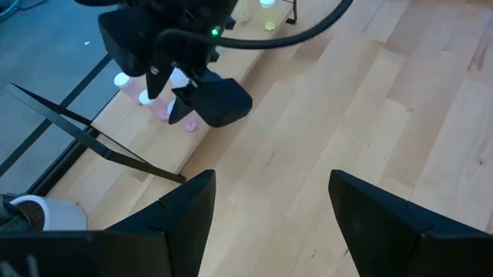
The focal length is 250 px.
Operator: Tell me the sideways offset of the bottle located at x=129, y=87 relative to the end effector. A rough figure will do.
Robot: left 21 cm
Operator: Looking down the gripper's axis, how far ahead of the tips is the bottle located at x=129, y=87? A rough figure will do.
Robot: approximately 31 cm
